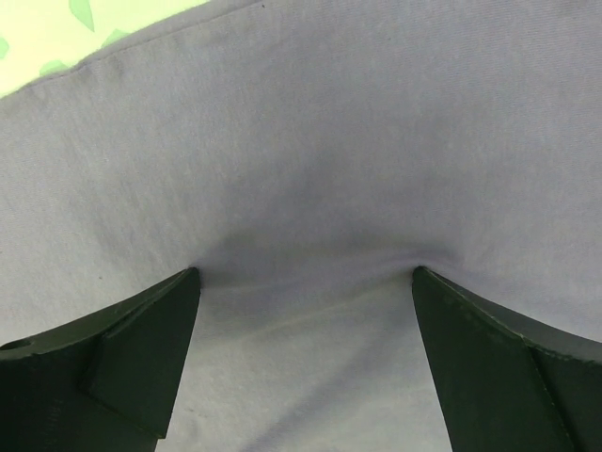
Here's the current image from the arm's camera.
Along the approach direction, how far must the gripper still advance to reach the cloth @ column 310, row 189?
2.1 centimeters.

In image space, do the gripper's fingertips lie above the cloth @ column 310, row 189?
No.

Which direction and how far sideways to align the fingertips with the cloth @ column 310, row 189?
Right 0.2 centimeters.

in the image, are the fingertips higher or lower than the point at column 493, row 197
Lower.

